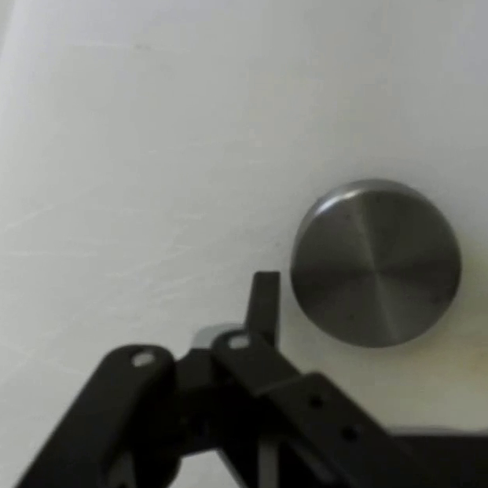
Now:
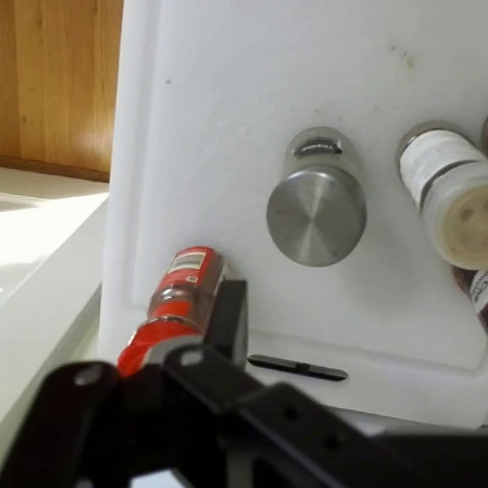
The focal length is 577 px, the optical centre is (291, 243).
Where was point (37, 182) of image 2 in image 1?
out of view
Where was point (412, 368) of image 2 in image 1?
out of view
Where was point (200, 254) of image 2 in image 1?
out of view
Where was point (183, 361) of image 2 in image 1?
on the gripper
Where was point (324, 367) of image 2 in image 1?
out of view
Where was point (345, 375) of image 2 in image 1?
out of view
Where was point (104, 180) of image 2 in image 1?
hidden
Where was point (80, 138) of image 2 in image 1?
hidden
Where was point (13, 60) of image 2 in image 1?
out of view
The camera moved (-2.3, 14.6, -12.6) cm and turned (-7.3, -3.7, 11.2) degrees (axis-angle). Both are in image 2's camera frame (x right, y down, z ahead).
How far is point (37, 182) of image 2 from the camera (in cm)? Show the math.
In image 1: out of view, so can't triangulate
Depth ≈ 133.7 cm
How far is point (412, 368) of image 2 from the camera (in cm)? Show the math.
In image 1: out of view, so can't triangulate
Depth ≈ 41.1 cm
